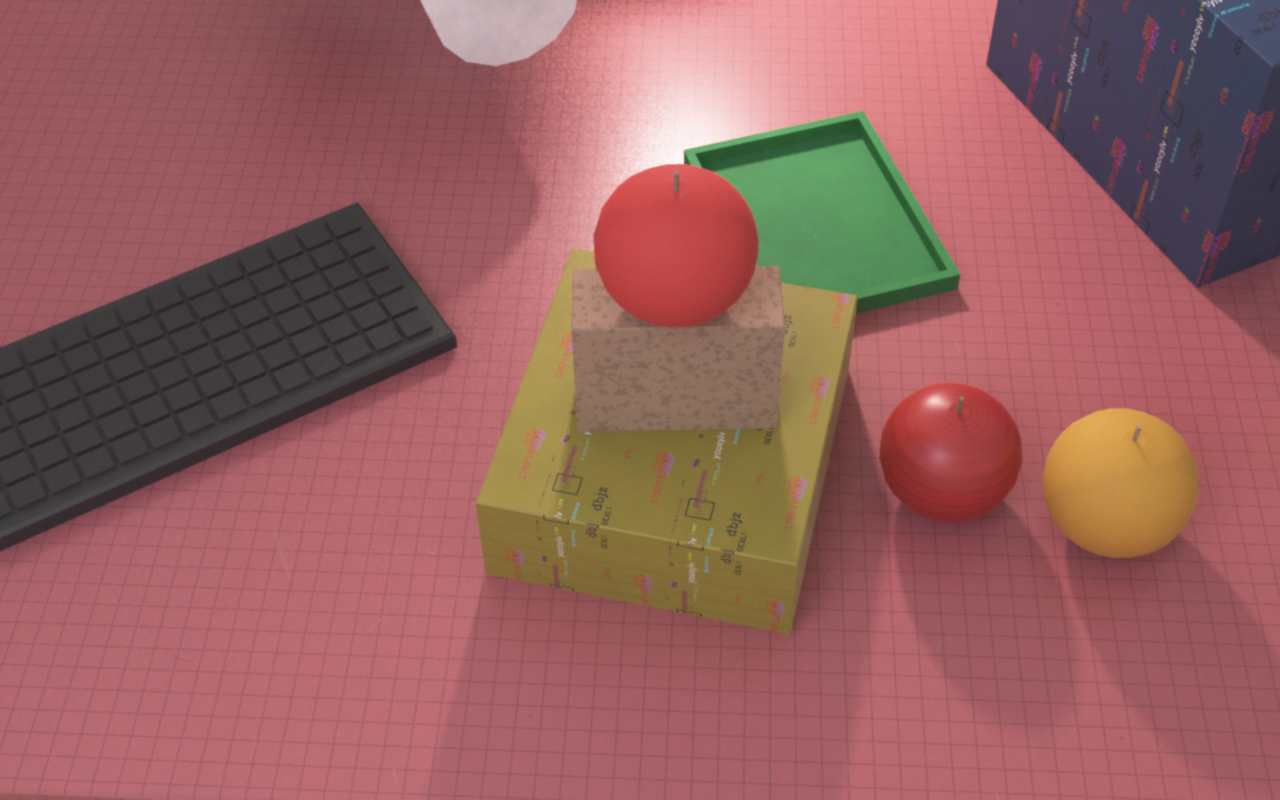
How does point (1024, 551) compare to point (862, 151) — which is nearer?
point (1024, 551)

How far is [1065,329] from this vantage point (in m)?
0.994

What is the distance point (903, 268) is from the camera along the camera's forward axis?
3.355ft

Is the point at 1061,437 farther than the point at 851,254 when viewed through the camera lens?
No

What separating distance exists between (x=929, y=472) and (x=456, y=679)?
0.258 meters

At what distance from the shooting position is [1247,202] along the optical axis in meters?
0.969

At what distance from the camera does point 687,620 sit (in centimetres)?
87.0

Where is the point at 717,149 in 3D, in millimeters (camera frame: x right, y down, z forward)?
(49, -157, 1078)

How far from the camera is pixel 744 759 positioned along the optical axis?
32.28 inches

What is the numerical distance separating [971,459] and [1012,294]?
18.7cm

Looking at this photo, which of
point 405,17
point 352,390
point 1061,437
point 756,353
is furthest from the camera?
point 405,17

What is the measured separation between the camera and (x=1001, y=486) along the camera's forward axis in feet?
2.856

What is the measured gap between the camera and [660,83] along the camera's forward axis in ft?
3.735

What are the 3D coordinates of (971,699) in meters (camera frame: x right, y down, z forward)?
(0.162, 0.147, 0.839)

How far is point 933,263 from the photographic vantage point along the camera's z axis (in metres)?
1.025

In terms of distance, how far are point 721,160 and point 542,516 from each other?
0.339 metres

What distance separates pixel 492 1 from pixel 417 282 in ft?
0.577
